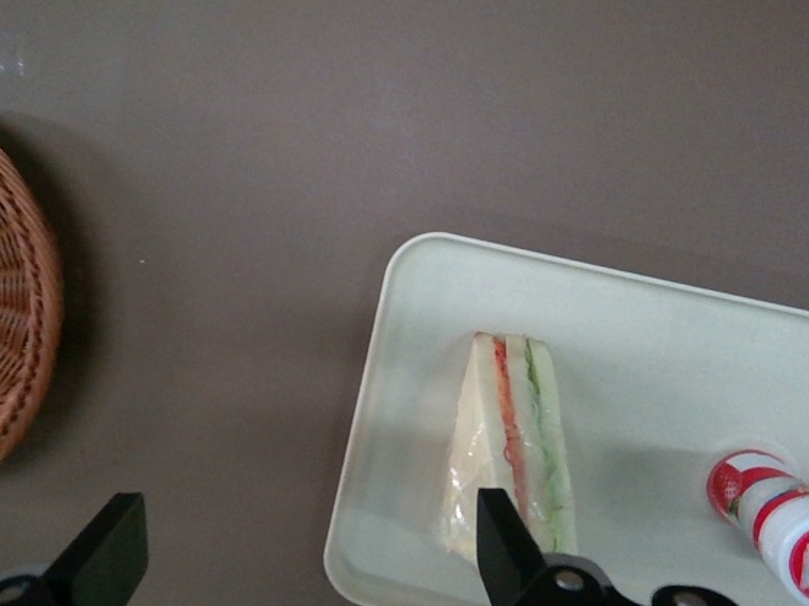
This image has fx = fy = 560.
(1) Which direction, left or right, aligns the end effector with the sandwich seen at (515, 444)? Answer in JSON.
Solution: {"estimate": "right"}
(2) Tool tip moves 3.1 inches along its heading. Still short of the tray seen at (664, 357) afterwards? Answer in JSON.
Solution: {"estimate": true}
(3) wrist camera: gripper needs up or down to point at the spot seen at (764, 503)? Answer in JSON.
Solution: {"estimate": "down"}
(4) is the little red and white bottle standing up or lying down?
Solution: lying on its side
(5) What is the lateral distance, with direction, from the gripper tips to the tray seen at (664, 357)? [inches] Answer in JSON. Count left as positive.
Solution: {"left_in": -8.3}
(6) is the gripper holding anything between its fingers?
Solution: no, nothing
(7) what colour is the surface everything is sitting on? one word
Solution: grey
